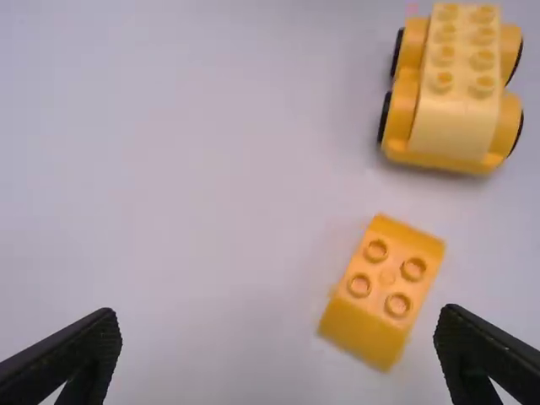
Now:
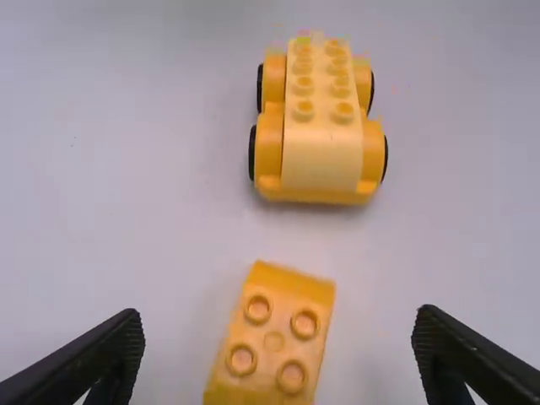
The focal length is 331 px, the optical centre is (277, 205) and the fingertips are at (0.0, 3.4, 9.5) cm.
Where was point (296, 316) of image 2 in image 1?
[408, 262]
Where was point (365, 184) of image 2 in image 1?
[492, 156]
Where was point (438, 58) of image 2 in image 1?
out of view
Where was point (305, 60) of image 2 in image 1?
[450, 27]
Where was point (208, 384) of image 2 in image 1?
[331, 297]
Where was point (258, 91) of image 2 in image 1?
[395, 56]
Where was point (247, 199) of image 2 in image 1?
[371, 160]
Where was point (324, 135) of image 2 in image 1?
[459, 107]
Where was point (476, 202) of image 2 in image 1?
out of view
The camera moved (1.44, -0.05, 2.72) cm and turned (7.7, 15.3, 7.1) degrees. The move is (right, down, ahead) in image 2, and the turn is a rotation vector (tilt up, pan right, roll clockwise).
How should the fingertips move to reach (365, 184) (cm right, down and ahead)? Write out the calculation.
Match in image 1: (492, 156)
Lens distortion: small, but the shift is too small to rely on once the turn is undone
Estimated depth ~ 14.3 cm
Right of the camera = (x - centre x) * depth / focal length = (365 - 277) * 14.3 / 331 = 3.8 cm
Down from the camera = (y - centre y) * depth / focal length = (184 - 205) * 14.3 / 331 = -0.9 cm
From the fingertips = (right, down, depth) - fingertips = (3.8, -0.9, 14.3) - (0.0, 3.4, 9.5) = (3.8, -4.3, 4.8) cm
Would the fingertips close on that exact spot? no
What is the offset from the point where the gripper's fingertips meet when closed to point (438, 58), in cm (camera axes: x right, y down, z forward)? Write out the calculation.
Match in image 1: out of view, so can't triangulate
Estimated depth ~ 23.0 cm
Right of the camera ~ 11.3 cm
Down from the camera ~ -10.4 cm
From the fingertips = (right, down, depth) - fingertips = (11.3, -10.4, 23.0) - (0.0, 3.4, 9.5) = (11.3, -13.8, 13.5) cm
Would the fingertips close on that exact spot? no
